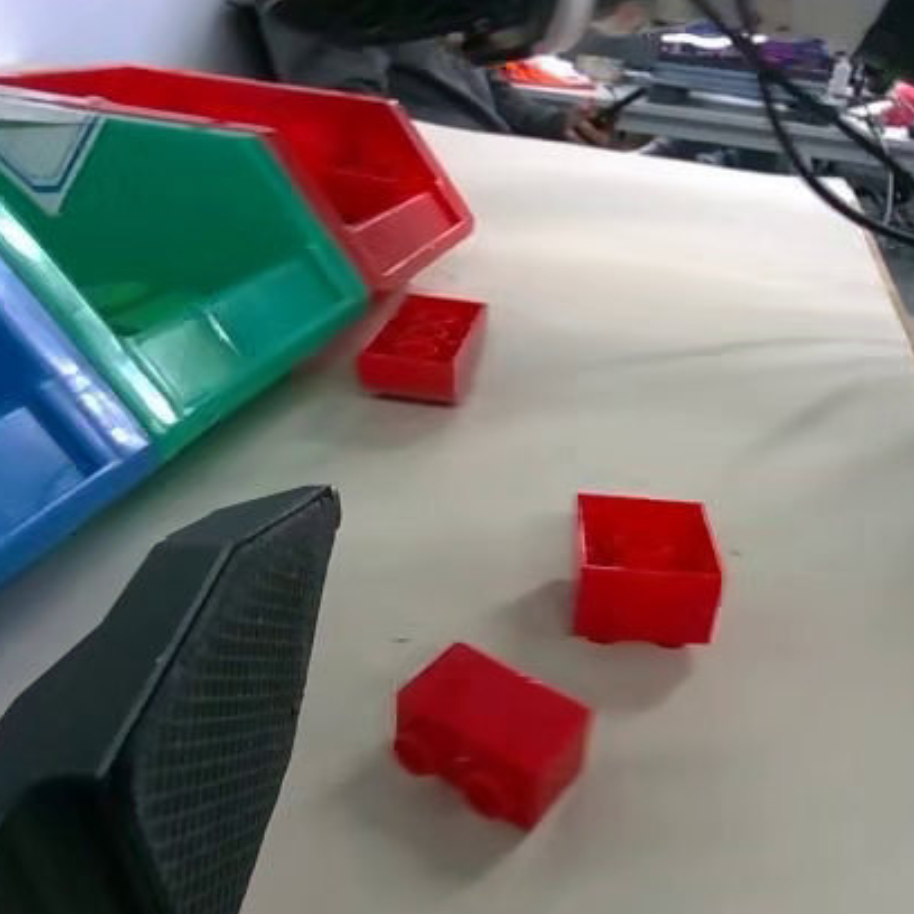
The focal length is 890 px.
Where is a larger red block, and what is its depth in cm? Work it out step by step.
Location: (491, 731)
Edges: (399, 692), (571, 778)
Apparent size = sqrt((571 - 399)^2 + (778 - 692)^2) = 192 px
True size: about 3.6 cm
Distance from the camera = focal length * true size / apparent size = 890 * 3.6 / 192 = 16.7 cm
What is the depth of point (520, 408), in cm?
31.0
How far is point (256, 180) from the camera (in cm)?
29.6
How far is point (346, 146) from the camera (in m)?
0.413
